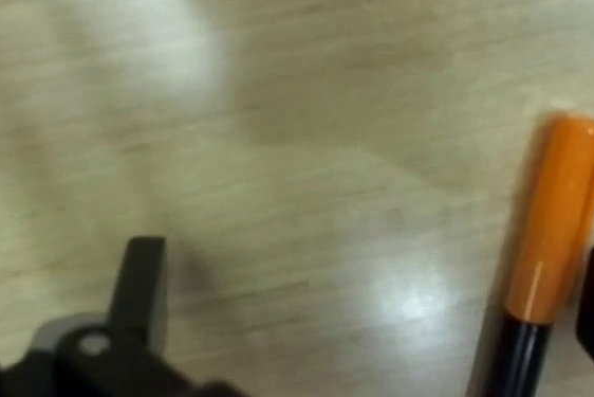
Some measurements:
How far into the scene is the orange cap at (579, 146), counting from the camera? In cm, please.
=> ~14.7 centimeters
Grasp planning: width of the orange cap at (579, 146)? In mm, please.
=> ~13 millimeters
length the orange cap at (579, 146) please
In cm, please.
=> ~4.2 centimeters
